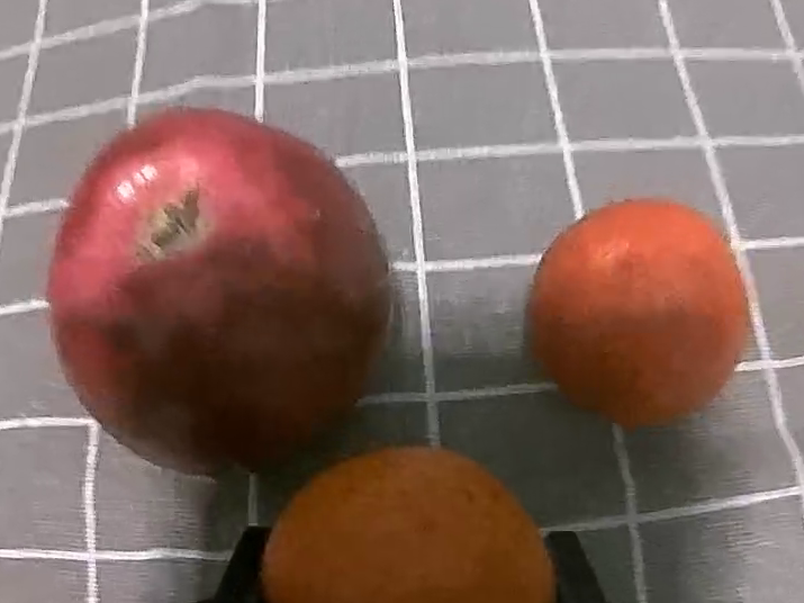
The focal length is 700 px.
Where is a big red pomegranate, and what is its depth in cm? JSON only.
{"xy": [222, 296], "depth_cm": 10.3}
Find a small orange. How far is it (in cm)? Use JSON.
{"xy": [640, 306], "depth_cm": 11.6}
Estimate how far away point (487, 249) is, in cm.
16.4
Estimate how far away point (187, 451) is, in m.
0.116
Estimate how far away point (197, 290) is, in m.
0.103
